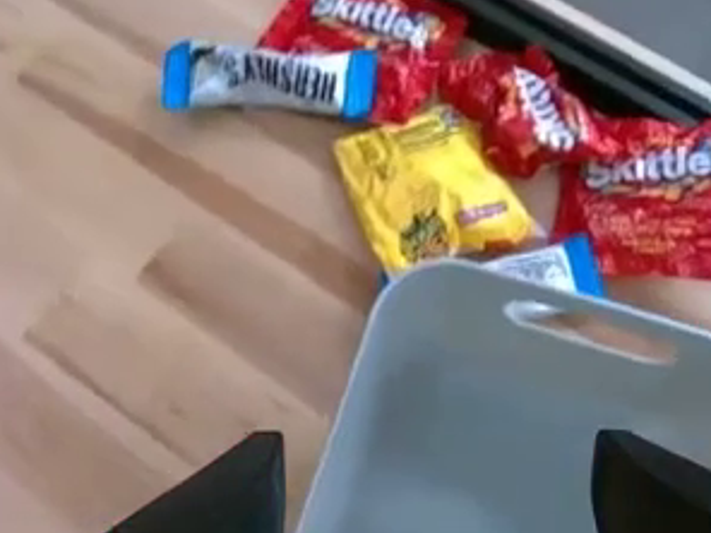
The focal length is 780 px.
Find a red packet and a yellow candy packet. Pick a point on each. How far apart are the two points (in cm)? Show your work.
Red packet: pixel (664, 200), depth: about 31.9 cm
Yellow candy packet: pixel (440, 210), depth: about 32.1 cm
Offset across the image: about 9.2 cm
Depth offset = 32.1 - 31.9 = 0.2 cm
Distance = sqrt(offset across the image^2 + depth offset^2) = sqrt(9.2^2 + 0.2^2) = 9.2 cm
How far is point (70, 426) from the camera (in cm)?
31.0
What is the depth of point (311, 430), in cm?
30.9
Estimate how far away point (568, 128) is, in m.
0.329
